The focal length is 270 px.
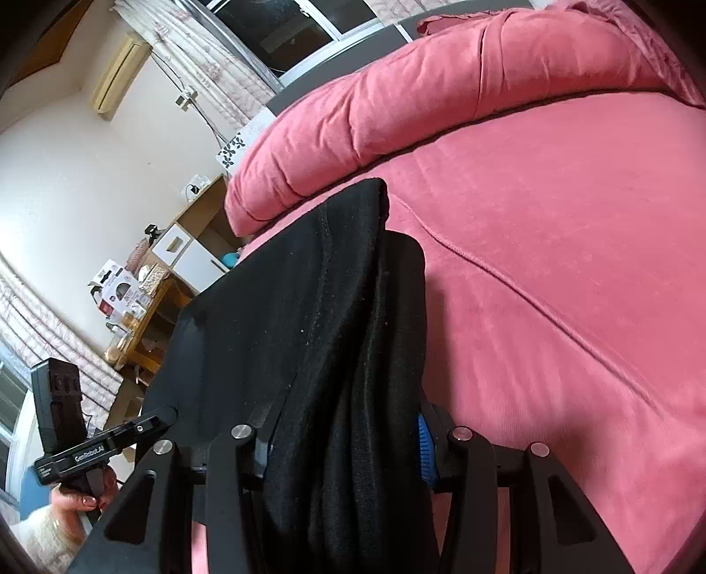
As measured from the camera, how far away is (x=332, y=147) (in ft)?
1.50

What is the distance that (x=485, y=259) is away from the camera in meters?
0.20

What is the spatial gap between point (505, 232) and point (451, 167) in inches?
6.90

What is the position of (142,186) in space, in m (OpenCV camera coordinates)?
(-1.803, -1.058, 1.660)

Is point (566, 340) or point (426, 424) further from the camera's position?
point (566, 340)

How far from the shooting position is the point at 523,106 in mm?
316

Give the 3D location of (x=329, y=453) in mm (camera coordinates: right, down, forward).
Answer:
(-6, 43, 73)

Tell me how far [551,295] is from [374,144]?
42.4 cm

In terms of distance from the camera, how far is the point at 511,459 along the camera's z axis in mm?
61

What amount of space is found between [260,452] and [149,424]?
0.18 m

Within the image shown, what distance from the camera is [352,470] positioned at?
0.224 ft

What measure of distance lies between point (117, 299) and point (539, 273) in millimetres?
1653

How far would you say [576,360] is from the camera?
0.12 metres

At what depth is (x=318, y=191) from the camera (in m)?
0.57

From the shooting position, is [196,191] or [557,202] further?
[196,191]

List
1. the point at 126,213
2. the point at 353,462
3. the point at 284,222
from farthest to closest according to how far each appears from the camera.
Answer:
1. the point at 126,213
2. the point at 284,222
3. the point at 353,462

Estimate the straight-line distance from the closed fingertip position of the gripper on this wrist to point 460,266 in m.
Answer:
0.14

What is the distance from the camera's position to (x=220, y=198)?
6.310 feet

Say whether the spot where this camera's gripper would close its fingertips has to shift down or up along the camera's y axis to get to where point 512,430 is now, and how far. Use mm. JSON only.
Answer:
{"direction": "down", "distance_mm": 32}

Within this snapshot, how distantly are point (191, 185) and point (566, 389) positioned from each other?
7.967ft

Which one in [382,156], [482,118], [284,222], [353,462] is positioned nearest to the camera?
[353,462]

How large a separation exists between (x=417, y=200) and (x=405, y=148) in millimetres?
231

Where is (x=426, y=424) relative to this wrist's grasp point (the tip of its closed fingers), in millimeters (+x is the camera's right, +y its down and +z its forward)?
(23, 0, -51)

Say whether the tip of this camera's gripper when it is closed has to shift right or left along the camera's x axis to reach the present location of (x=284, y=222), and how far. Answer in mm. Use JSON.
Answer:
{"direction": "left", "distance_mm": 154}

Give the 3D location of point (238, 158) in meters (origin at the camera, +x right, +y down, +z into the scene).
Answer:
(-0.781, -1.047, 1.576)

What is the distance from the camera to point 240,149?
1.52 m

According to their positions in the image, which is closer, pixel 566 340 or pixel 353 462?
pixel 353 462
